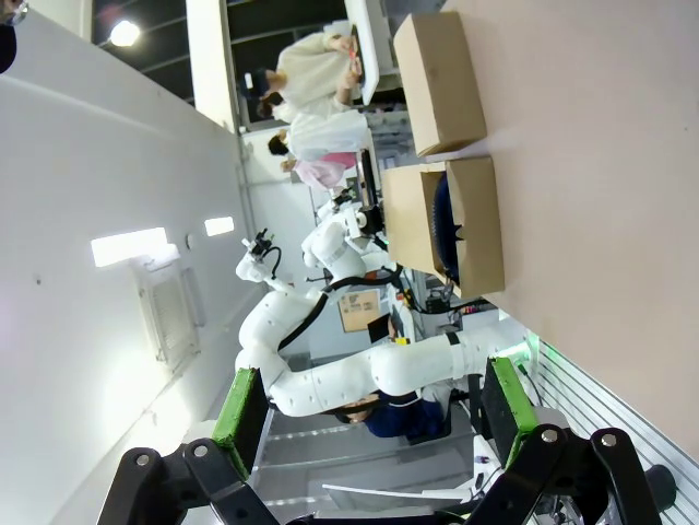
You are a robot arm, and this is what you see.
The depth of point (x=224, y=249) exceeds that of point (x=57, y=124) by 2.75 m.
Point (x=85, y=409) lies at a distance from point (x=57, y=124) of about 1.54 m.
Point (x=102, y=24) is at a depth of 3.87 m.
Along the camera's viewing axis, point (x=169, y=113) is 3.35 m out.
